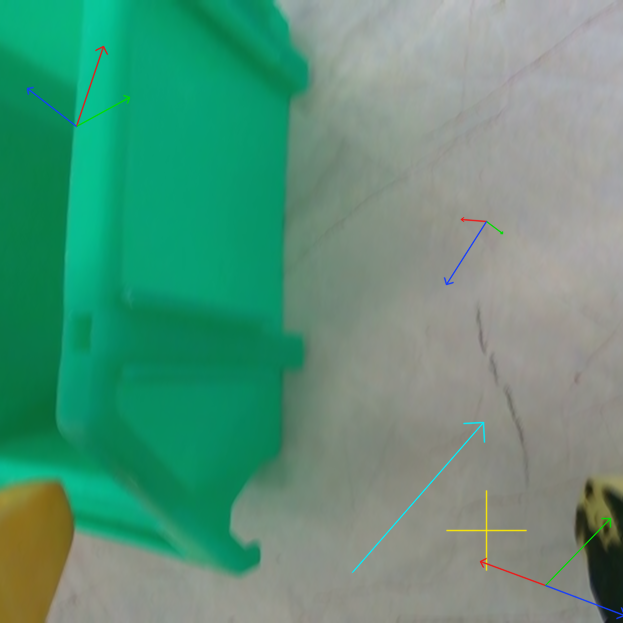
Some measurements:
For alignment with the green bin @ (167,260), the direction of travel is left.
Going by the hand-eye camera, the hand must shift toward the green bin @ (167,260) up.
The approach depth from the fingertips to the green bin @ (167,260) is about 3.5 centimeters.
